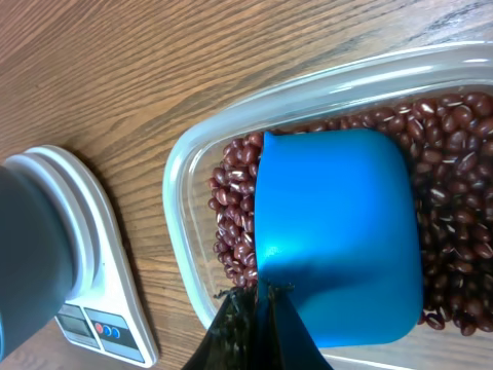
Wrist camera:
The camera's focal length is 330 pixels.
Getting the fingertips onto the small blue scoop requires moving 23 mm right, 8 mm up and 17 mm forward.
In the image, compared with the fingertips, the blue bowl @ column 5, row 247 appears higher.
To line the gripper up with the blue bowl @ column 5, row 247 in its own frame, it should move 176 mm left and 60 mm down.
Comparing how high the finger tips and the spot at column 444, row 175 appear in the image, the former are lower.
